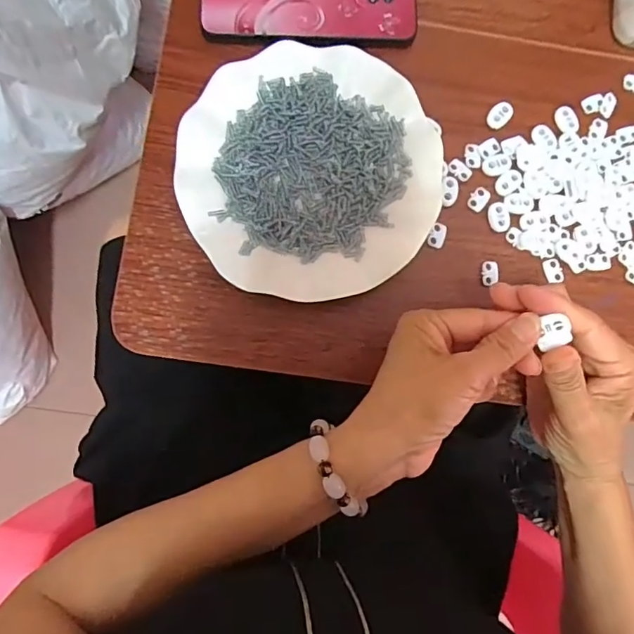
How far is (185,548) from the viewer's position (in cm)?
27.7

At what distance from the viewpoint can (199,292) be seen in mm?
366

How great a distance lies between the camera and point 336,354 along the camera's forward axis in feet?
1.187

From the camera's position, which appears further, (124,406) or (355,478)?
(124,406)

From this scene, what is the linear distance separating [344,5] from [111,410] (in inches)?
16.31

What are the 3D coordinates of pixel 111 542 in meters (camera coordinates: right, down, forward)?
(-0.117, 0.129, 0.286)

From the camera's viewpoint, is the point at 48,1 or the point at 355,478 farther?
the point at 48,1

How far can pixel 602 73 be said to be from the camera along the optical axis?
40.0 centimetres

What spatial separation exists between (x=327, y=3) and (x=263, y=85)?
8.9cm

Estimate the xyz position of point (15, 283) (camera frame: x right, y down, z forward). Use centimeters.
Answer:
(-44.4, -4.9, 74.0)

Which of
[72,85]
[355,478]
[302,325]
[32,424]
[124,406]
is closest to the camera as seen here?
[355,478]

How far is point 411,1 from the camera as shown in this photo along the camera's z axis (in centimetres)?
39.0

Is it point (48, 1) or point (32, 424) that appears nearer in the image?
point (48, 1)

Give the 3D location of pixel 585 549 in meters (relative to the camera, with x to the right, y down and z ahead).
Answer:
(0.180, 0.156, 0.336)

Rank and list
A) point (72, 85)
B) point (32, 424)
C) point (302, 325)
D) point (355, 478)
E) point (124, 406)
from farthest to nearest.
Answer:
point (32, 424) → point (72, 85) → point (124, 406) → point (302, 325) → point (355, 478)

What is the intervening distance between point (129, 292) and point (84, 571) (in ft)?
0.589

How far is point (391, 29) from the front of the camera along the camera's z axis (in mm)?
386

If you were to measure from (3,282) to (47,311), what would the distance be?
0.506 feet

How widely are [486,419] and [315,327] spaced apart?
0.695ft

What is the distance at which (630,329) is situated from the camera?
381 millimetres

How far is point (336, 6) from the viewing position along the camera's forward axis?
1.269 feet

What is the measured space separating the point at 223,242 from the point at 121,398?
0.237m

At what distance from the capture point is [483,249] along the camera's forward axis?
38.2 cm
